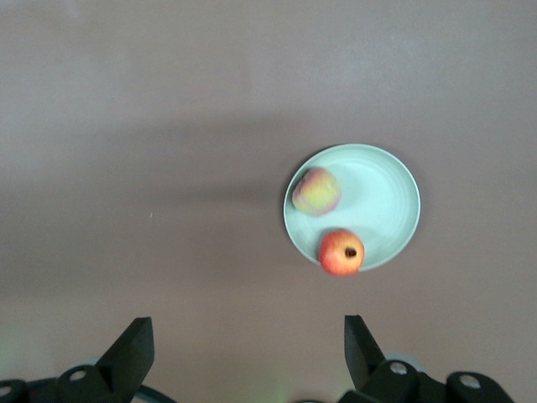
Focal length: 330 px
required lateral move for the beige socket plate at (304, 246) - no beige socket plate in this image
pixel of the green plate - (387, 201)
